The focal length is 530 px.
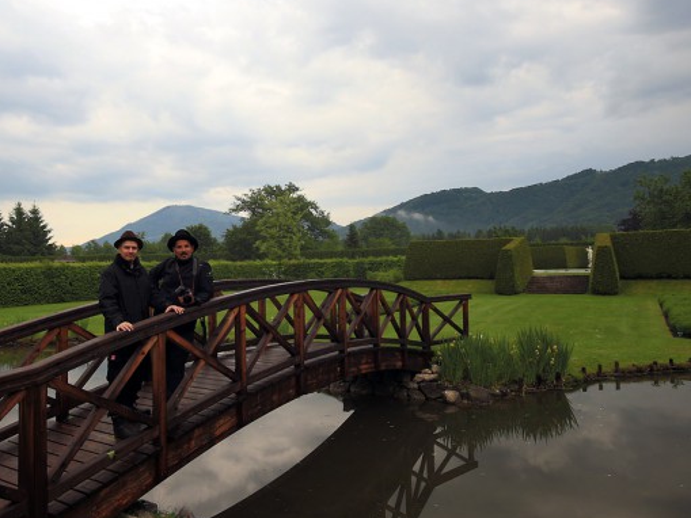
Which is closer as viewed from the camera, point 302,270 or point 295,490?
point 295,490

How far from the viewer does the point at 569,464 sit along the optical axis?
8.72m

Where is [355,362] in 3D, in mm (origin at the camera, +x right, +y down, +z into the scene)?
(88, 2035, 10630)

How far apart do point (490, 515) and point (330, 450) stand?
3038mm

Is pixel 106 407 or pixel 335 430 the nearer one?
pixel 106 407

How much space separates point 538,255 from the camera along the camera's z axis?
4349 centimetres

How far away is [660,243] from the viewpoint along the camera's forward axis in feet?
91.4

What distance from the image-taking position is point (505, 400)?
1200cm

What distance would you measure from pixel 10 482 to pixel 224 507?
3.14 meters

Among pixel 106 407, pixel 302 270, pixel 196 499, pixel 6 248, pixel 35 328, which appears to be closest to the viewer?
pixel 106 407

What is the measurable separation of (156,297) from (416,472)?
498cm

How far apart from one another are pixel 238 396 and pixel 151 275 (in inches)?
78.9

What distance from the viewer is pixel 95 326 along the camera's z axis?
60.9 ft

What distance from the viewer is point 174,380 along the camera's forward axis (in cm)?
623

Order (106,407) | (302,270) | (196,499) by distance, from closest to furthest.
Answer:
(106,407) < (196,499) < (302,270)

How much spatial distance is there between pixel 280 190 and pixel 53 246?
29.0 metres

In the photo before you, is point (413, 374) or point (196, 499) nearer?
point (196, 499)

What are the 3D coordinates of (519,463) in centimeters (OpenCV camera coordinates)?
(256, 314, 879)

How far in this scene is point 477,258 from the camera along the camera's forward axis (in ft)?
101

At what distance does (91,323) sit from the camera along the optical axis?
1898 centimetres

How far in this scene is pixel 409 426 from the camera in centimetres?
1061

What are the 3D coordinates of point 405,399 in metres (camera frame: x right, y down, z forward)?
(1.21, 3.14, 12.35)

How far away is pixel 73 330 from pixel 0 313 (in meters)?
18.5
